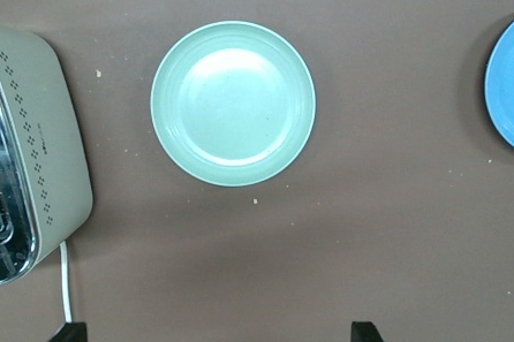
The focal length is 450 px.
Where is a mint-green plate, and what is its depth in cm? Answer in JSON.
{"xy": [234, 89], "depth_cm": 55.4}
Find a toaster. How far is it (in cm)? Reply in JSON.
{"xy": [0, 71], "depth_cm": 39.3}
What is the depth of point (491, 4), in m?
0.549
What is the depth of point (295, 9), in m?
0.546
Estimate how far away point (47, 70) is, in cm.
49.5
